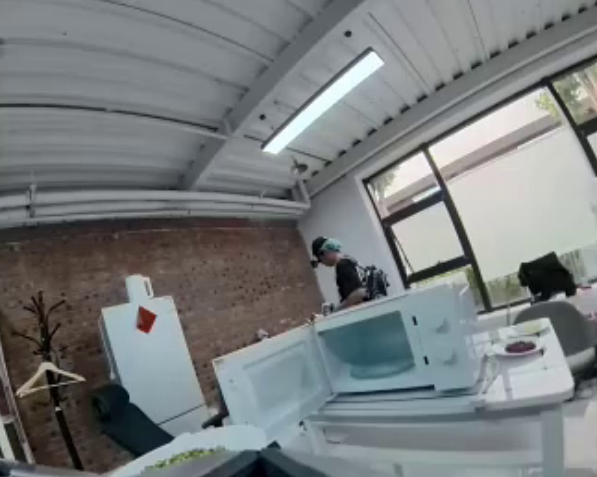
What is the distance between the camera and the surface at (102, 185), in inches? Approximately 92.4 in.
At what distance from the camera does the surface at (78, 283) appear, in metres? The camera is 1.829 m from the surface at (78, 283).
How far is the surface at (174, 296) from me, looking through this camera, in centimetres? The depth is 239.5 cm.
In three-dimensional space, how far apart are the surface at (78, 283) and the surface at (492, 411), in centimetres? I'd say 257.7 cm.
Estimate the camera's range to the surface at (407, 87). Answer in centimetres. 276.9 cm, roughly.
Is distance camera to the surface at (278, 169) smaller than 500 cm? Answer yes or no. yes
